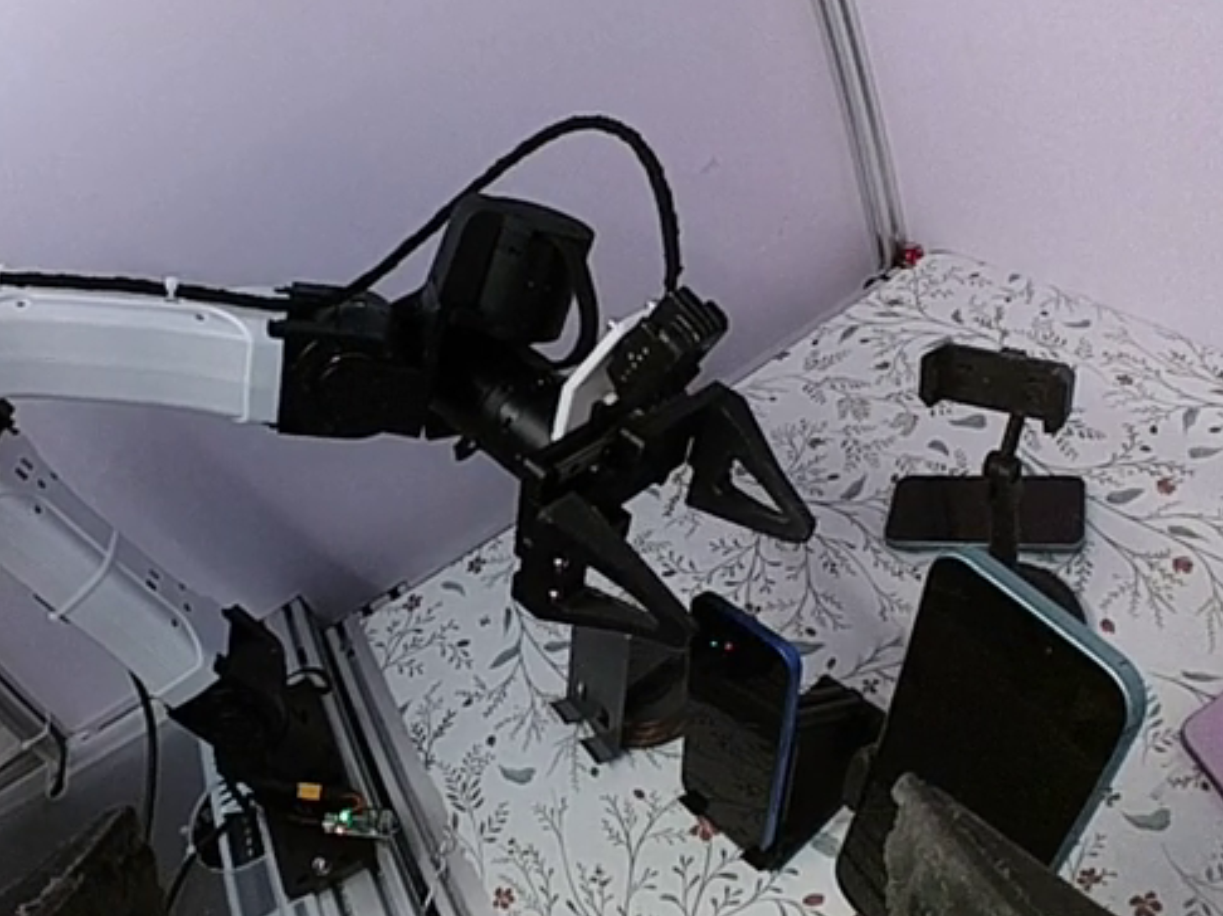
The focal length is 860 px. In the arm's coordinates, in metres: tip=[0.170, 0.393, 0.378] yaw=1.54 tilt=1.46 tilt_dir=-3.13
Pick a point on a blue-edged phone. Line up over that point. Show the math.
Blue-edged phone: at (1015, 713)
Where the gripper would land: below the picture
Error right in the picture ≈ 0.089 m
Error up in the picture ≈ 0.059 m
Picture right, in the arm's axes = (cos(yaw), sin(yaw)) = (cos(1.54), sin(1.54)) = (0.031, 1.000)
Picture up, in the arm's axes = (-sin(yaw), cos(yaw)) = (-1.000, 0.031)
Move = error right × picture right + error up × picture up = 0.089 × (0.031, 1.000) + 0.059 × (-1.000, 0.031) = (-0.056, 0.091) m
New position = tip + move = (0.170, 0.393) + (-0.056, 0.091) = (0.114, 0.484) m
Distance to move = √((-0.056)² + 0.091²) = 0.107 m
Lined up before the move (within 0.02 m)? 0.107 ≥ 0.02, so no
